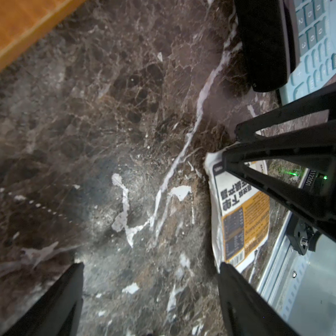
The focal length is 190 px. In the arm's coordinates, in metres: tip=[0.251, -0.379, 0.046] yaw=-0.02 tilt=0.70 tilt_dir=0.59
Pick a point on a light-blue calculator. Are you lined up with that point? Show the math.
Light-blue calculator: at (322, 38)
Going straight down, the gripper lands at: (125, 248)
Gap right in the image ≈ 0.225 m
Gap up in the image ≈ 0.171 m
Image right, in the arm's axes = (cos(yaw), sin(yaw)) = (cos(-0.02), sin(-0.02)) = (1.000, -0.020)
Image up, in the arm's axes = (-sin(yaw), cos(yaw)) = (0.020, 1.000)
Move = gap right · image right + gap up · image up = 0.225 · (1.000, -0.020) + 0.171 · (0.020, 1.000) = (0.228, 0.167) m
New position = tip + move = (0.251, -0.379) + (0.228, 0.167) = (0.479, -0.212) m
Length of the move = √(0.228² + 0.167²) = 0.283 m
Lined up (within 0.02 m)? 0.283 ≥ 0.02, so no
